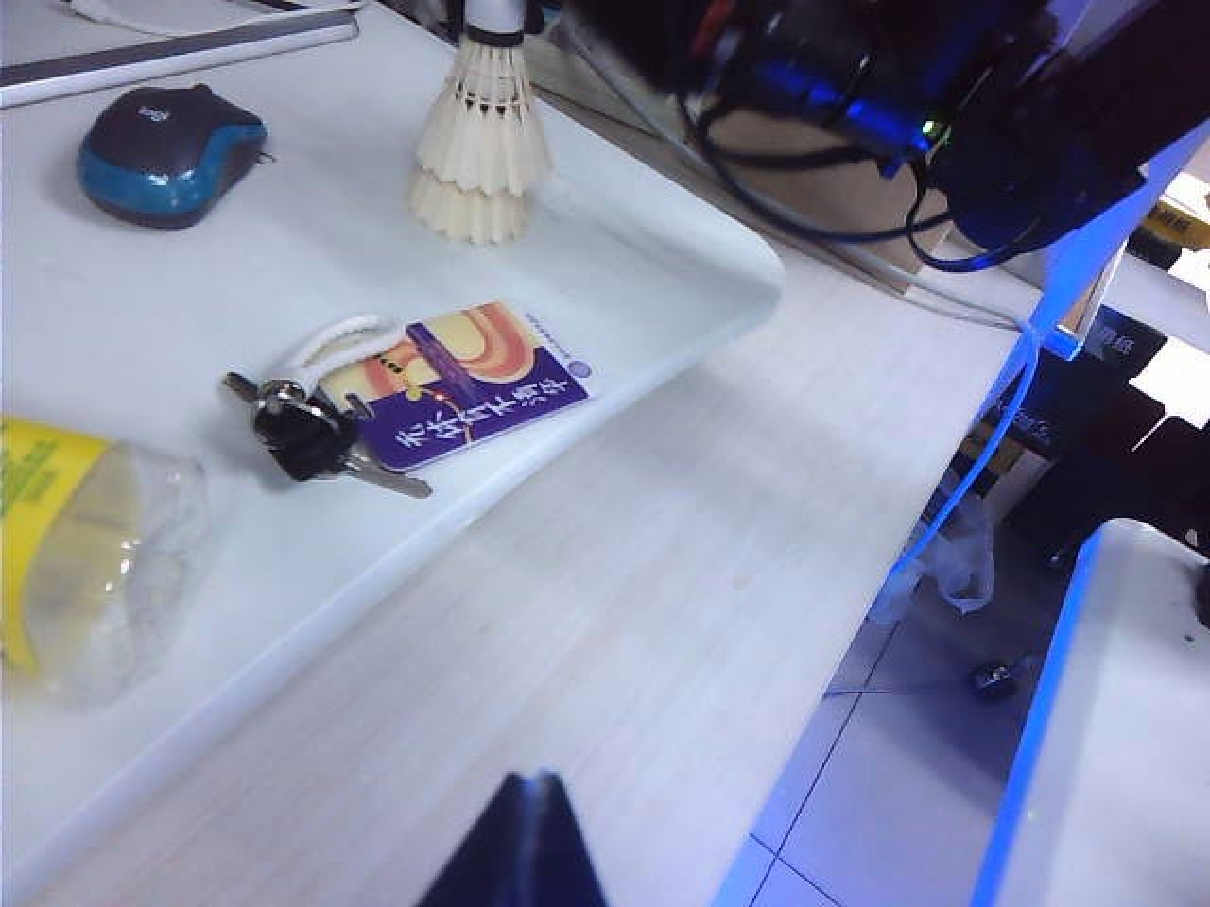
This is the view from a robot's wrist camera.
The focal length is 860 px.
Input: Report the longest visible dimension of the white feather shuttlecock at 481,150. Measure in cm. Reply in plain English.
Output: Approximately 8.7 centimetres.
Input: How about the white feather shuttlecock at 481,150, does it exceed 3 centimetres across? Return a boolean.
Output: True
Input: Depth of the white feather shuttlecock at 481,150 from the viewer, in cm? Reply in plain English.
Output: Somewhere near 39.9 centimetres.
